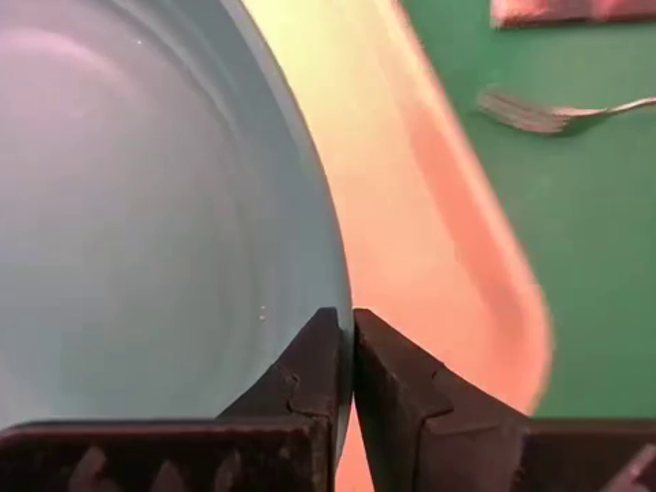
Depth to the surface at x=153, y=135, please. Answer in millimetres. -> around 136 millimetres
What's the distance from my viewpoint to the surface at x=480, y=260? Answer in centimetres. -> around 26.9 centimetres
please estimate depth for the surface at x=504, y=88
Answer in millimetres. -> around 296 millimetres
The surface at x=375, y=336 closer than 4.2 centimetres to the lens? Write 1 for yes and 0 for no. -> 0
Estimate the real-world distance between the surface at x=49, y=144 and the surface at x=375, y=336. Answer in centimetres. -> around 12.8 centimetres
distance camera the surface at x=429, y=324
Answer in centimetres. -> around 26.8 centimetres
